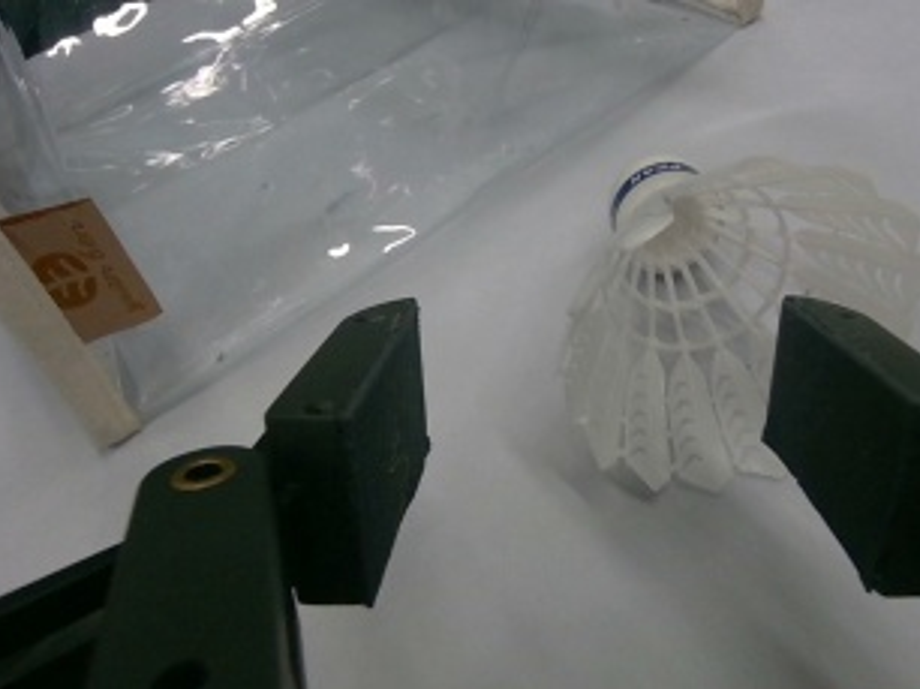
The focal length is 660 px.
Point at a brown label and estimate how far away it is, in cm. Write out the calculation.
Position in the image: (79, 272)
Edges: (43, 210), (128, 327)
Apparent span = sqrt((128 - 43)**2 + (327 - 210)**2) = 145 px
True span ~ 3.0 cm
Distance from the camera = focal length * true span / apparent span = 660 * 3.0 / 145 = 13.7 cm
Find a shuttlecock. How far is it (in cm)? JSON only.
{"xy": [735, 323], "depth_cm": 15.0}
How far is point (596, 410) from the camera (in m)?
0.141
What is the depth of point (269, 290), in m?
0.190
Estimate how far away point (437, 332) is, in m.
0.167
